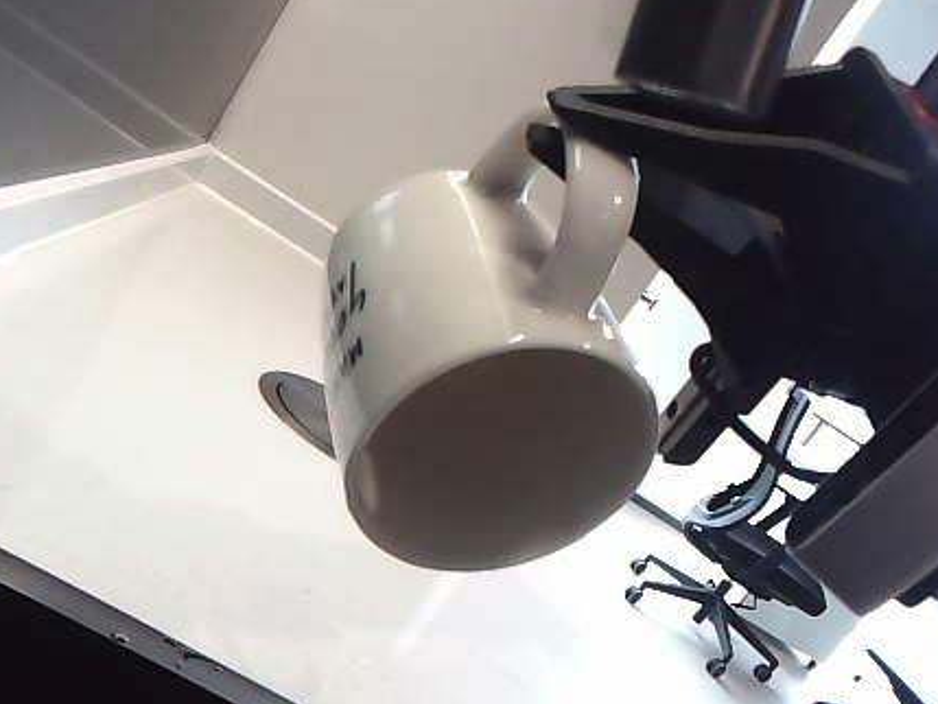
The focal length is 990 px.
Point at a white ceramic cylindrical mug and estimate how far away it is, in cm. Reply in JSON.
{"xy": [488, 401], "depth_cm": 28.3}
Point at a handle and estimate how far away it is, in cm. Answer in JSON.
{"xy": [600, 178], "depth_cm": 25.0}
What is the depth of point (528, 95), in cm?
130.5
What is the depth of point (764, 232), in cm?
26.1
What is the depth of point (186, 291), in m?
0.966
